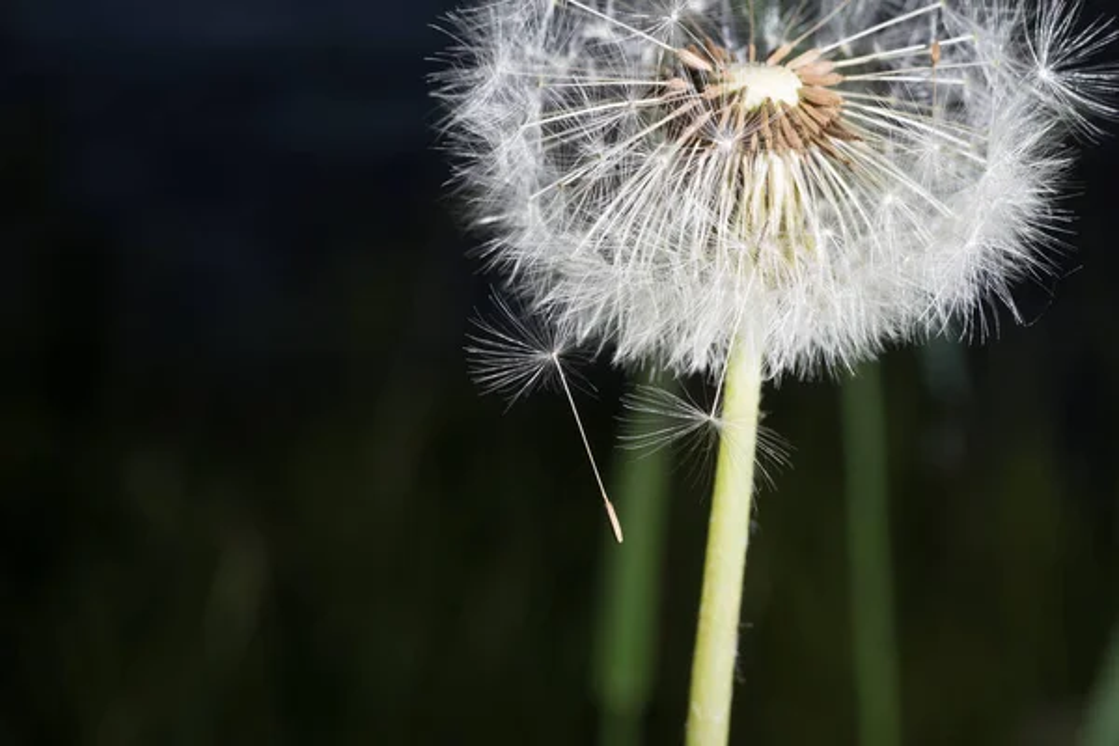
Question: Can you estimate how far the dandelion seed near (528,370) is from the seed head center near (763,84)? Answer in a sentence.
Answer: I'd say 2.8 cm.

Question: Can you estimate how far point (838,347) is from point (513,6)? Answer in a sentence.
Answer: I'd say 3.9 cm.

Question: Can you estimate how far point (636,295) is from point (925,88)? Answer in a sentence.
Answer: I'd say 2.8 cm.

